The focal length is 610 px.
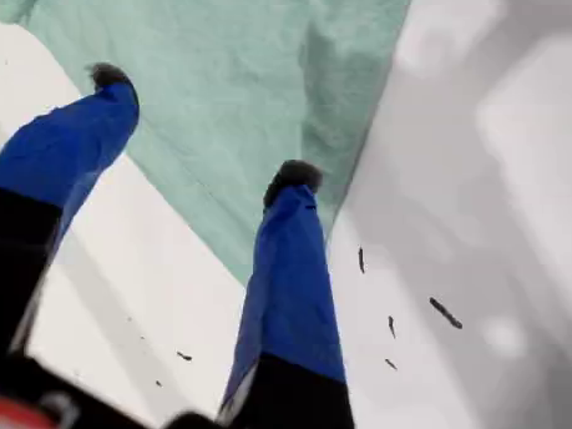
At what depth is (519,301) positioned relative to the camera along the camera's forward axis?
0.228 m

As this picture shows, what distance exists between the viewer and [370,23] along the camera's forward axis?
0.237 m

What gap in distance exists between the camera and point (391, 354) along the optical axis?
259 mm

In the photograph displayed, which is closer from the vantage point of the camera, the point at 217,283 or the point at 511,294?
the point at 511,294

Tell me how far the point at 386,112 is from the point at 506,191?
0.177 feet

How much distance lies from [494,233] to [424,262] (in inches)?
1.17

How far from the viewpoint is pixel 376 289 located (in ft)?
0.845

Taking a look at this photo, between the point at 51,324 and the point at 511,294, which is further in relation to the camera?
the point at 51,324

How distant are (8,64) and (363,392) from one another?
1.008 feet

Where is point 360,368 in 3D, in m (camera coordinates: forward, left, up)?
(0.268, -0.033, -0.068)

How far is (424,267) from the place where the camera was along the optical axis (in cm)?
24.5

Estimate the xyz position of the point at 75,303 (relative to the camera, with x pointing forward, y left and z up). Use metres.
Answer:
(0.386, 0.134, -0.057)

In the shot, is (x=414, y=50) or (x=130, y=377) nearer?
(x=414, y=50)

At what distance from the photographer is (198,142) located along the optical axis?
0.302 m

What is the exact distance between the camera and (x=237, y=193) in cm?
29.4

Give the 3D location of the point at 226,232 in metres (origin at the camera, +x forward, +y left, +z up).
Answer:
(0.304, 0.030, -0.009)

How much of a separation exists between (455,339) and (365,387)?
4.9cm

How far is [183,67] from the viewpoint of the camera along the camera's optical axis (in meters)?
0.299

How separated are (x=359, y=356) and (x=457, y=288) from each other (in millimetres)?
56

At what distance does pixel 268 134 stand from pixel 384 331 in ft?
0.329

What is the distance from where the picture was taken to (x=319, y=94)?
25.6cm
